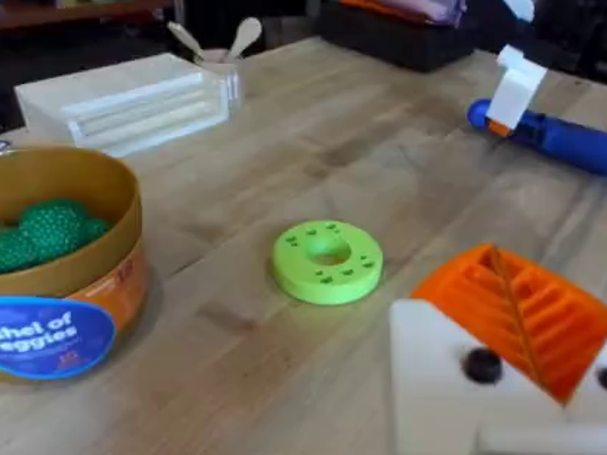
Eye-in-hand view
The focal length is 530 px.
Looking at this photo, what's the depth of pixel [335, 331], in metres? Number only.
0.38

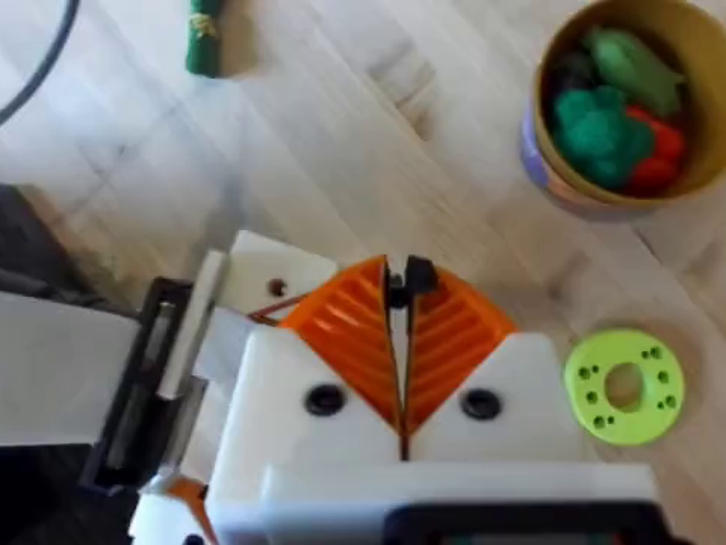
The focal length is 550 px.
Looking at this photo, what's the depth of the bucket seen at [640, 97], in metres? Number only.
0.37

